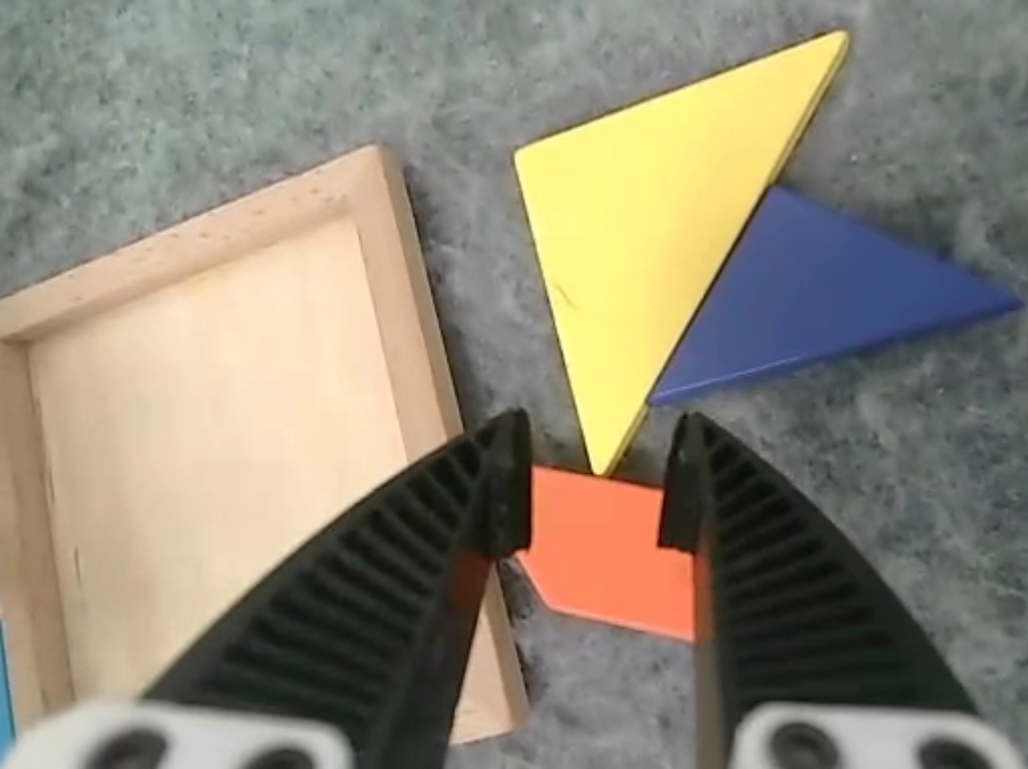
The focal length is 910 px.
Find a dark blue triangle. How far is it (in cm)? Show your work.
Pixel: (812, 287)
Opposite edges: (792, 192), (836, 357)
Size in pixels = √((836 − 792)² + (357 − 192)²) = 171 px
Actual size ≈ 3.1 cm
Distance = focal length × actual size / size in pixels = 910 × 3.1 / 171 = 16.5 cm
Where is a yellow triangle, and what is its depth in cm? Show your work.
Pixel: (640, 197)
Opposite edges: (529, 147), (725, 256)
Size in pixels = √((725 − 529)² + (256 − 147)²) = 224 px
Actual size ≈ 4.7 cm
Distance = focal length × actual size / size in pixels = 910 × 4.7 / 224 = 19.1 cm
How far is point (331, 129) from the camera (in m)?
0.214
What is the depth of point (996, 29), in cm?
16.8
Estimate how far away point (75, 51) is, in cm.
24.5
